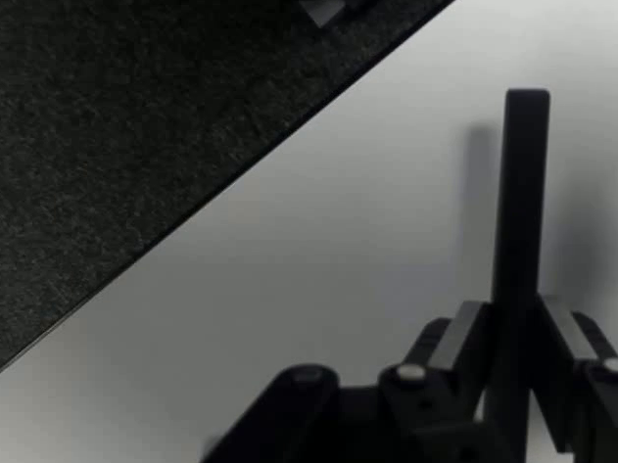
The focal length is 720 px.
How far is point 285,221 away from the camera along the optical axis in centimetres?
21.1

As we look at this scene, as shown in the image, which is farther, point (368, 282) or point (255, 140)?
point (255, 140)

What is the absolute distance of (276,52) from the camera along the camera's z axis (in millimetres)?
993

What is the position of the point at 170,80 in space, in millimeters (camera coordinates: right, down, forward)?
(-191, -211, 1045)

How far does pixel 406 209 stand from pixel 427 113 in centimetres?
2.8

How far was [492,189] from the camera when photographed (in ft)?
0.636

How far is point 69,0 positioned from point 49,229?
13.57 inches

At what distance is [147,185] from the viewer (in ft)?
3.607

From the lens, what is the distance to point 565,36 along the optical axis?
0.178 m

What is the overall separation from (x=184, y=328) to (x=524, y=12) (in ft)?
0.447

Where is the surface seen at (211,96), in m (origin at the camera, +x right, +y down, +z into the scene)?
(-0.134, -0.188, 1.034)

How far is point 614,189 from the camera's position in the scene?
18.5cm

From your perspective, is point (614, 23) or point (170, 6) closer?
point (614, 23)

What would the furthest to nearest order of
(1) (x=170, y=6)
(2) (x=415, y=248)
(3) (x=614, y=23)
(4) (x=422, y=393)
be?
(1) (x=170, y=6)
(2) (x=415, y=248)
(3) (x=614, y=23)
(4) (x=422, y=393)

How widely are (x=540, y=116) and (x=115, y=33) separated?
3.213ft

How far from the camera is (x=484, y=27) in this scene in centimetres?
18.3

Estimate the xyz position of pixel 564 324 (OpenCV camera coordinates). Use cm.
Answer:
(5.4, 2.0, 14.7)

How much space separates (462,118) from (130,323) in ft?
0.401

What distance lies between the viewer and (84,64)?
3.534 ft

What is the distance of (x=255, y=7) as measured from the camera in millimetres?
984

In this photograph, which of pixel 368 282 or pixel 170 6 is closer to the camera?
pixel 368 282

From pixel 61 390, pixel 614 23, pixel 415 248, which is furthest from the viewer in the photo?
pixel 61 390

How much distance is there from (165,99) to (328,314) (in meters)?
0.891
